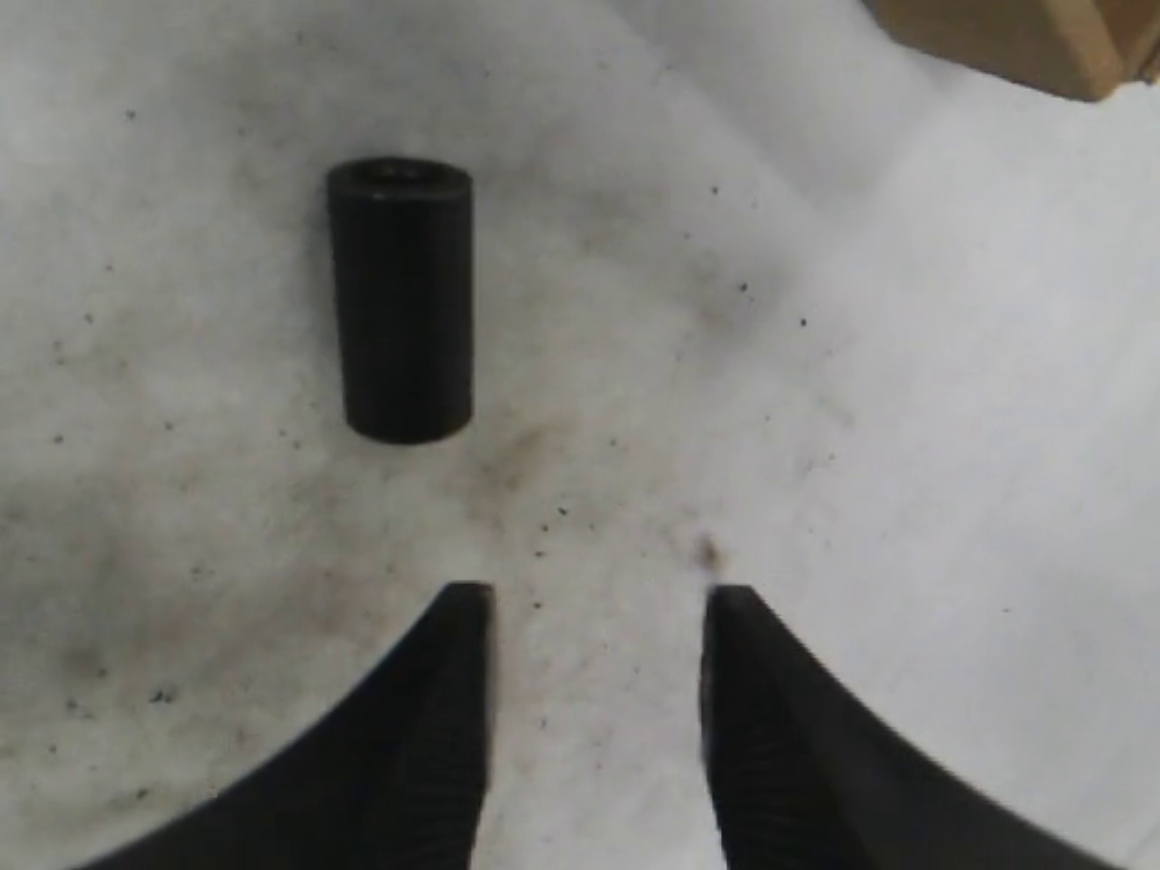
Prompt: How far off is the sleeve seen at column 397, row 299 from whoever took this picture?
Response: 4.4 in.

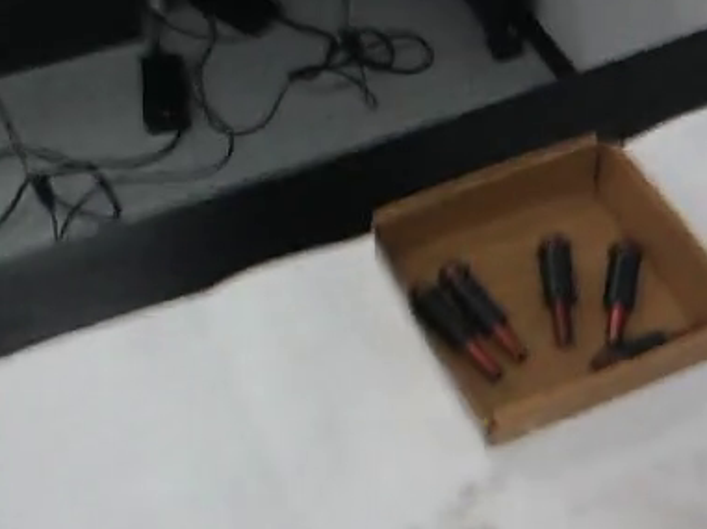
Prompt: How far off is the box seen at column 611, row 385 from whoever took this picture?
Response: 20.0 in.

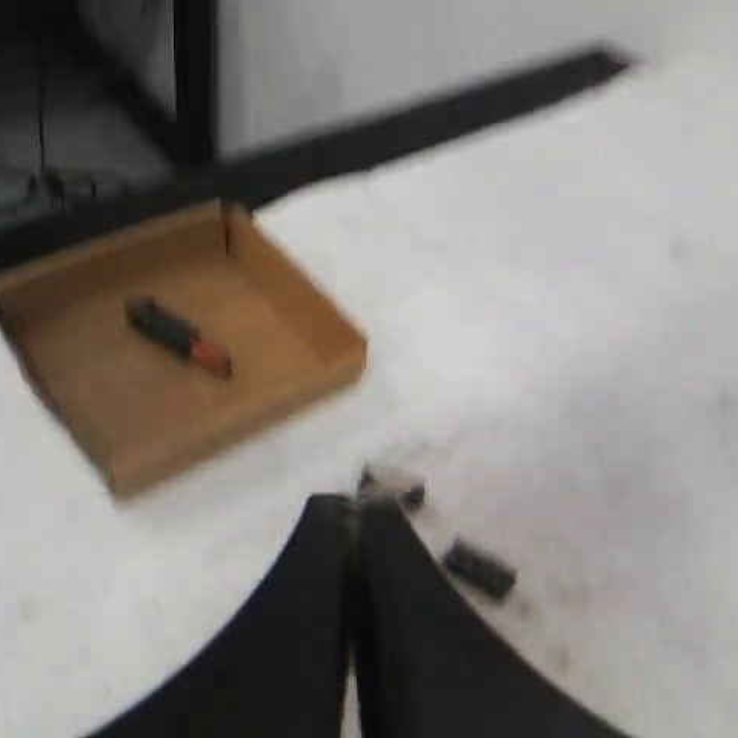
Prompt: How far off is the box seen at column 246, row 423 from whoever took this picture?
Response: 15.5 in.

